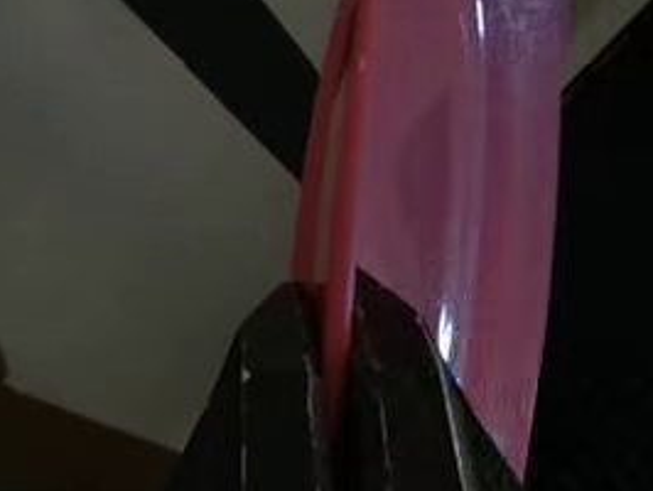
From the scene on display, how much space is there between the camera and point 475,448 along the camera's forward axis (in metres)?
0.08

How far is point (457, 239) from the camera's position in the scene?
0.21 meters

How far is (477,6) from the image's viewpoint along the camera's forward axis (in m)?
0.21

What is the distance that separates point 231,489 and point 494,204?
155 mm

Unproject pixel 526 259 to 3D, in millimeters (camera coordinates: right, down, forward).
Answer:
(44, 3, 231)

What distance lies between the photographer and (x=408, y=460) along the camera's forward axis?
79 millimetres

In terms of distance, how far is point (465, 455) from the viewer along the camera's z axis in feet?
0.27

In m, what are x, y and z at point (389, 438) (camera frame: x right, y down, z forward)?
(0.005, 0.015, 0.080)

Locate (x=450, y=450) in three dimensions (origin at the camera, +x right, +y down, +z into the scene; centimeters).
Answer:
(1.0, 1.6, 8.1)

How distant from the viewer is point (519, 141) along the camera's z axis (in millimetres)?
225

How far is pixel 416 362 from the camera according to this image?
3.49 inches

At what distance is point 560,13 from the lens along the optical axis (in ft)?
0.73

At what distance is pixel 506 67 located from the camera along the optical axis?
217mm
